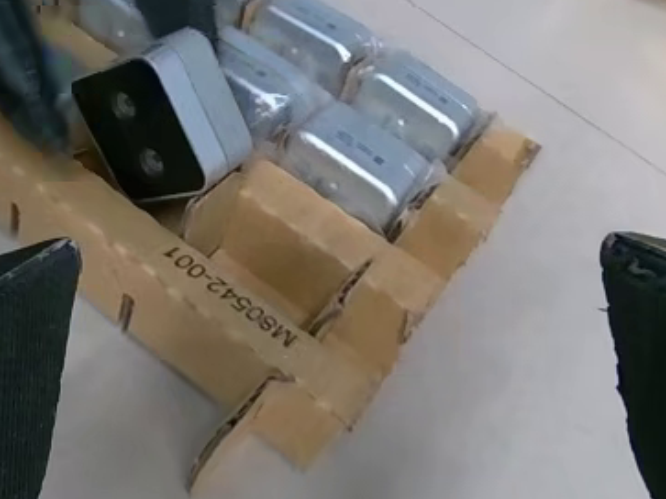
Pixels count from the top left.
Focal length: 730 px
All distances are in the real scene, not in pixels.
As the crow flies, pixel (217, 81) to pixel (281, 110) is 0.033 m.
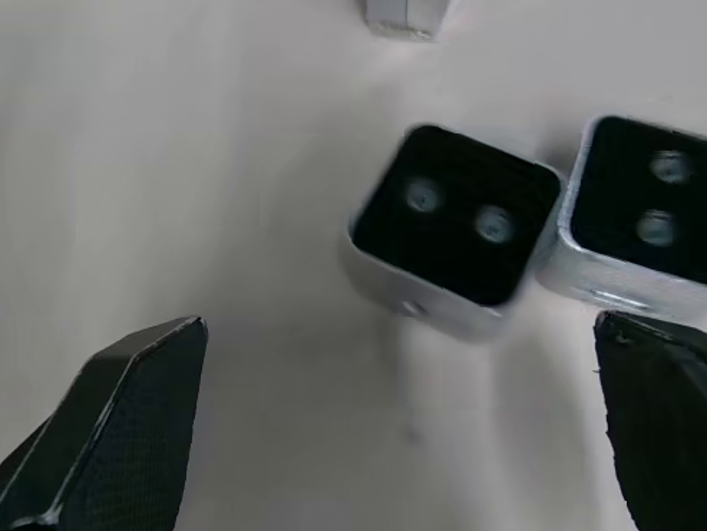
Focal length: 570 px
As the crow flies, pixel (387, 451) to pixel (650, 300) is 0.071 m.
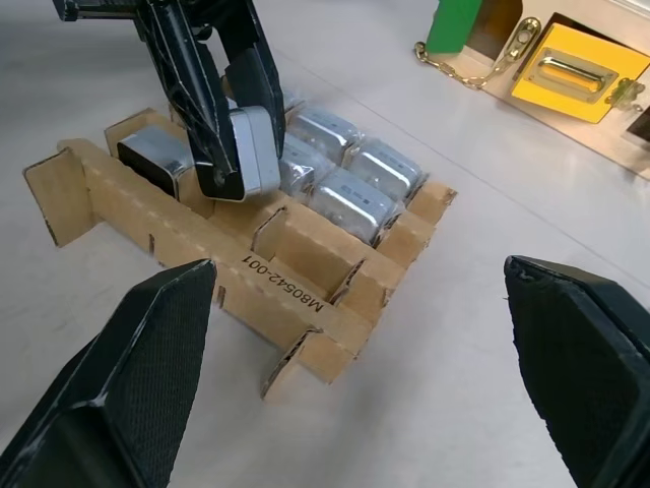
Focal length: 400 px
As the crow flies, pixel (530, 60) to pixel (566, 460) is 0.418 m.
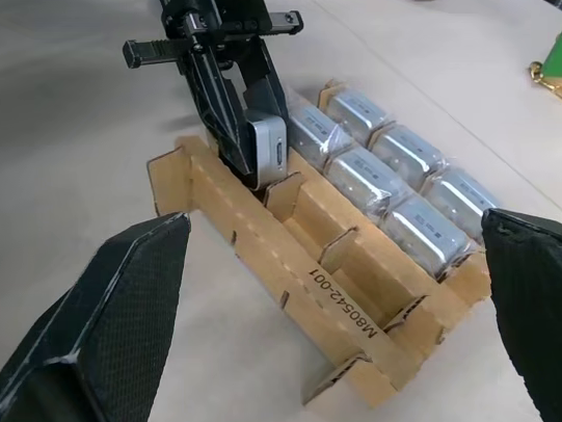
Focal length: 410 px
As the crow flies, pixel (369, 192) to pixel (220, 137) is 0.090 m.
